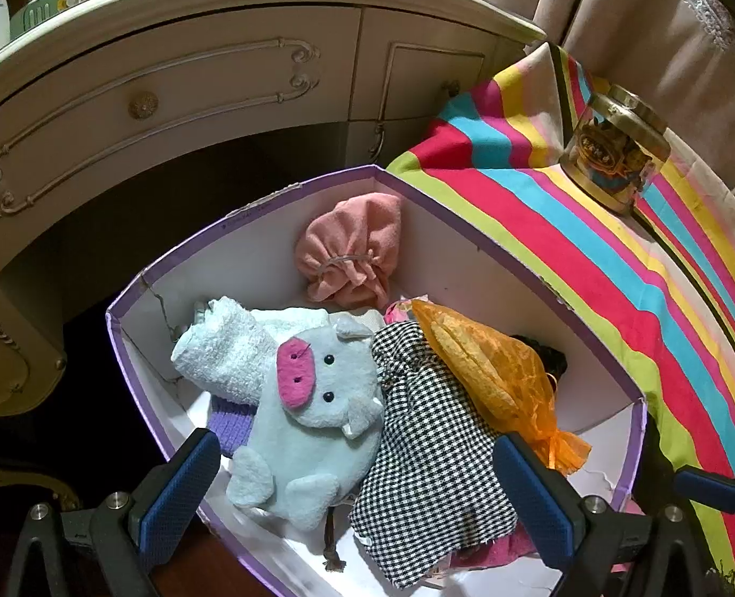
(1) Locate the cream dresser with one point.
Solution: <148, 106>
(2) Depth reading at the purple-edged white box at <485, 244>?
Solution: I'd say 0.245 m.
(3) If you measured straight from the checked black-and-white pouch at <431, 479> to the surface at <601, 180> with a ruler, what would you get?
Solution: My estimate is 0.437 m.
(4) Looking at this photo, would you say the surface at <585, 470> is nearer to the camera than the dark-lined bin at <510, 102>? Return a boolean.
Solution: I don't see the dark-lined bin anywhere in the frame.
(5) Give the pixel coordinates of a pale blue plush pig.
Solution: <308, 421>
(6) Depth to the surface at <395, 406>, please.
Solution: Roughly 0.177 m.
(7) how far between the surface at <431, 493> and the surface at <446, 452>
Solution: It comes to 0.023 m.
